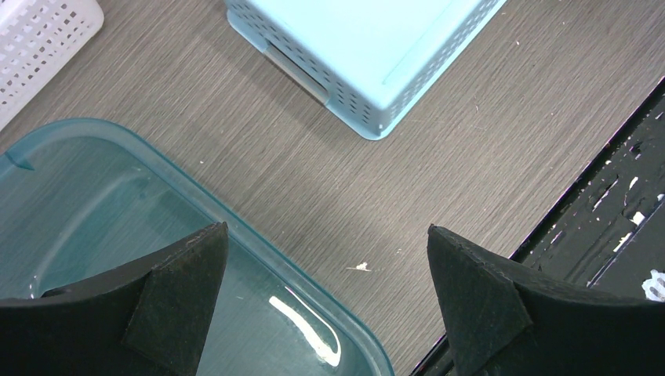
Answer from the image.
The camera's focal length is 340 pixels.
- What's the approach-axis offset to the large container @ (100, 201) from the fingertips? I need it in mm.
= 125
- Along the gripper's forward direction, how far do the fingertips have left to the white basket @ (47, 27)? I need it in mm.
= 219
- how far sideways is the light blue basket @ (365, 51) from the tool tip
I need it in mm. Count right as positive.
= 28
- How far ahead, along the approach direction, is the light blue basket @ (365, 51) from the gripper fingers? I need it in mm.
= 159
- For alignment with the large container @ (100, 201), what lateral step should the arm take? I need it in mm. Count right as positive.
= -229
